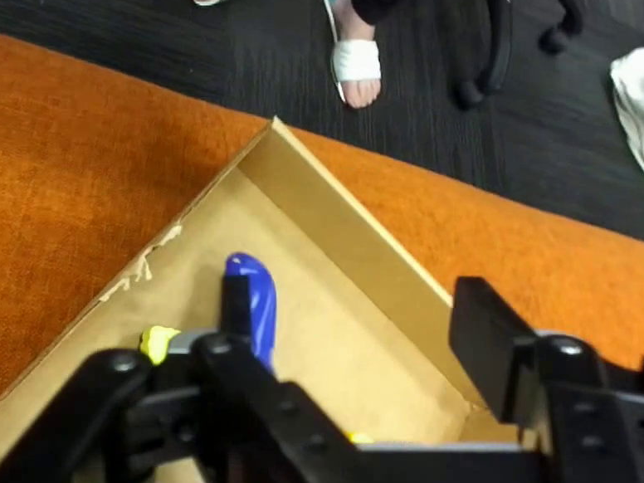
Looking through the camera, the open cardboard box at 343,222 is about 37.2 centimeters away.
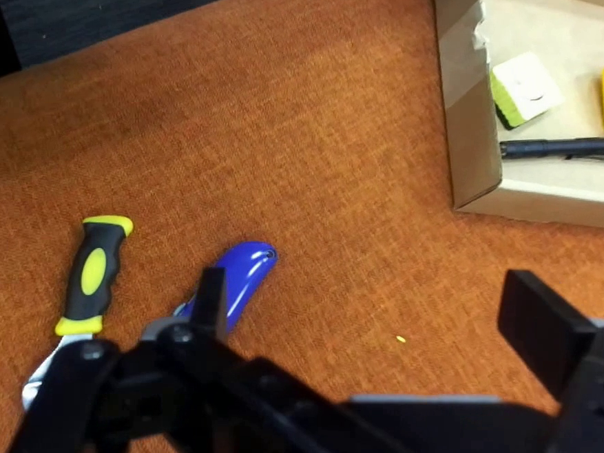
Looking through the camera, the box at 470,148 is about 37.9 centimeters away.
